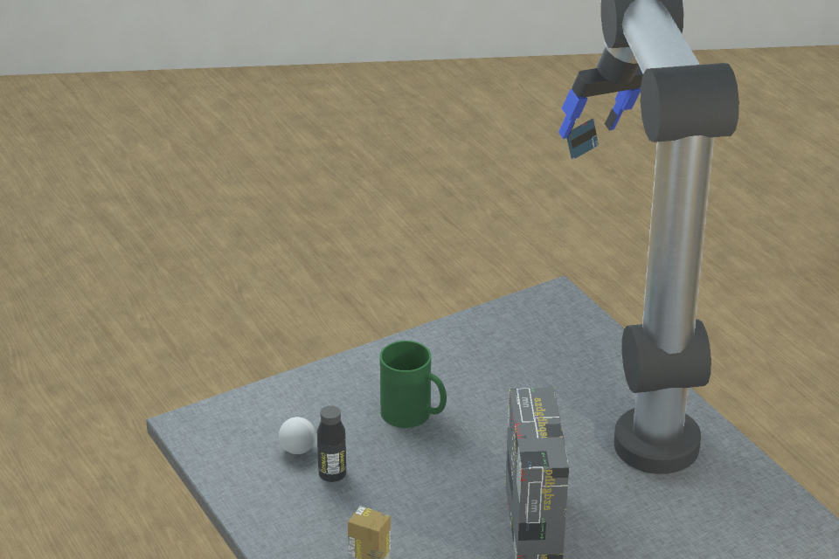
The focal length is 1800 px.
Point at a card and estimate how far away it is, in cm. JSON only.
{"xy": [582, 139], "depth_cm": 306.7}
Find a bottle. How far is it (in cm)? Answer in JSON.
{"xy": [331, 445], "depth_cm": 267.0}
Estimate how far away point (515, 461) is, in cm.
254.1
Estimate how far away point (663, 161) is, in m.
2.468
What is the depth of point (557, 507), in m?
2.501
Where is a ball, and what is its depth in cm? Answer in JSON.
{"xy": [297, 435], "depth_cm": 272.7}
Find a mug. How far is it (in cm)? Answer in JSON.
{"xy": [407, 384], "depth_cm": 276.5}
